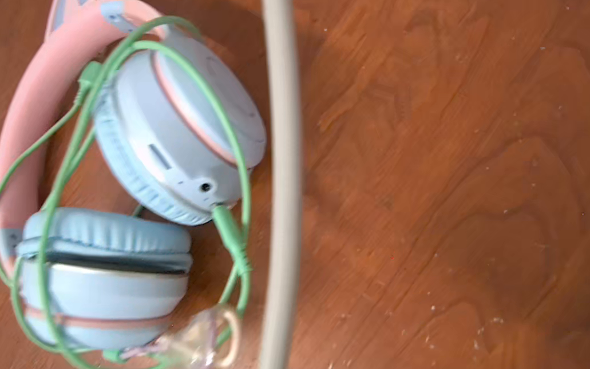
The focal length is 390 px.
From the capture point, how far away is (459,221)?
0.616ft

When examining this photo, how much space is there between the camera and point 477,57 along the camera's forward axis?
19.8 centimetres

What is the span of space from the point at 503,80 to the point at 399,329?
117 mm

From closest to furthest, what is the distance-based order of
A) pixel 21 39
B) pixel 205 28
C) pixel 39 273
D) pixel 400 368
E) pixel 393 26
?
1. pixel 39 273
2. pixel 400 368
3. pixel 393 26
4. pixel 205 28
5. pixel 21 39

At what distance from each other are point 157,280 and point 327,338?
3.48 inches

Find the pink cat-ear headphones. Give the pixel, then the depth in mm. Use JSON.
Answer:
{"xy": [133, 173], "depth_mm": 151}

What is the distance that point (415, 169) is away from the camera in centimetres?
19.6

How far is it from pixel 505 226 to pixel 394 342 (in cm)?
6.9

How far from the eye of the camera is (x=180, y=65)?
0.152 meters

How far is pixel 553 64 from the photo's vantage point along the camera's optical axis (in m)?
0.190

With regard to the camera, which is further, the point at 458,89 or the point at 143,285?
the point at 458,89

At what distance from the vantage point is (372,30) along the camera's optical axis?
214mm

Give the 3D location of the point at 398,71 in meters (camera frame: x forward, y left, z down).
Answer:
(0.207, -0.050, -0.054)

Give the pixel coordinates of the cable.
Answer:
[285, 162]

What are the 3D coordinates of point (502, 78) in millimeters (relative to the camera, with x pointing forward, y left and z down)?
(194, -93, -45)

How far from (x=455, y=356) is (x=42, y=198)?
0.273 meters

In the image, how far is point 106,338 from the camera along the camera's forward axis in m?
0.155

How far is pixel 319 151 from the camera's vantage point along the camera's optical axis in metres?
0.210

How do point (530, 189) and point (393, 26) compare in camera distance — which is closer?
point (530, 189)
